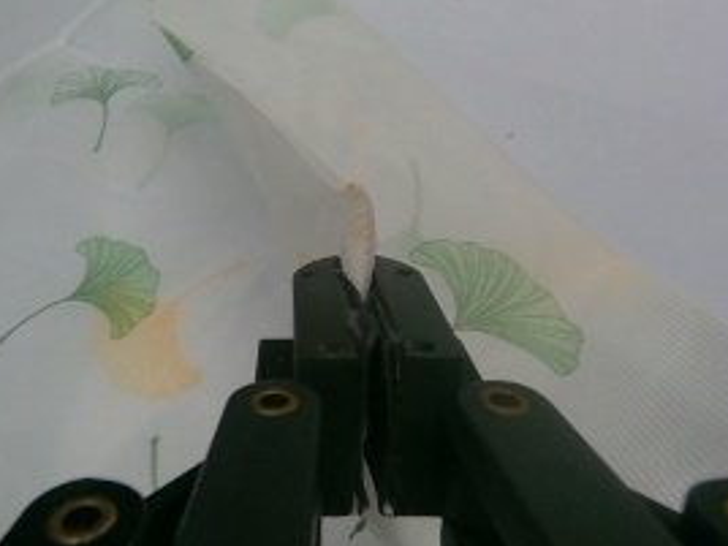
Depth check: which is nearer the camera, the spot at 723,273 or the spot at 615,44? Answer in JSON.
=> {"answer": "spot at 723,273"}
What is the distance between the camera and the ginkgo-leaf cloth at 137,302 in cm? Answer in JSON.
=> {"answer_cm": 21.0}
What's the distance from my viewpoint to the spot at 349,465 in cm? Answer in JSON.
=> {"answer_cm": 8.2}
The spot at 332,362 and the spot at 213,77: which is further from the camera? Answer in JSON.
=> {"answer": "spot at 213,77"}
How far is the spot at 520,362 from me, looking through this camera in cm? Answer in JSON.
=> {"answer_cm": 18.8}
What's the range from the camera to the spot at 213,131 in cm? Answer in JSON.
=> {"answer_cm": 25.9}
